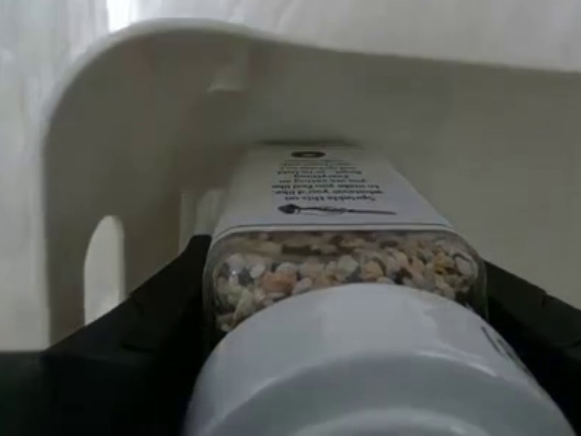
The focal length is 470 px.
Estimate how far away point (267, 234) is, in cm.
7.5
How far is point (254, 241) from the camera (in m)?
0.074
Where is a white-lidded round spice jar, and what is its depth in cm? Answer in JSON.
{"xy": [327, 224], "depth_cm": 7.7}
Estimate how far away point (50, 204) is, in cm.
16.0
